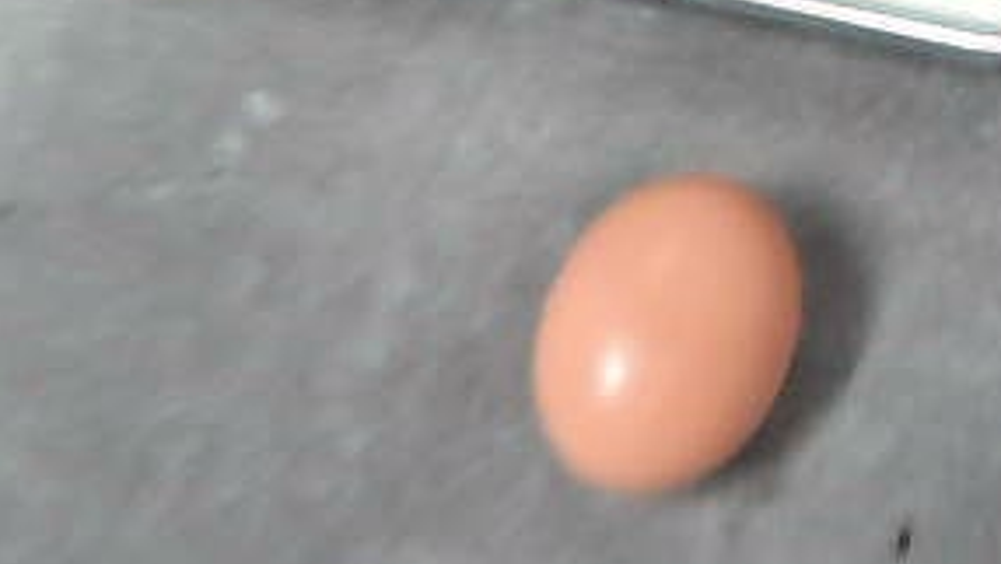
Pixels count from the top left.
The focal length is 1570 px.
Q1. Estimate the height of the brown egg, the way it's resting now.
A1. 3.5cm

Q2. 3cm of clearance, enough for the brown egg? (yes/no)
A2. no

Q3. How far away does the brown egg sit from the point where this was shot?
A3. 26.5cm

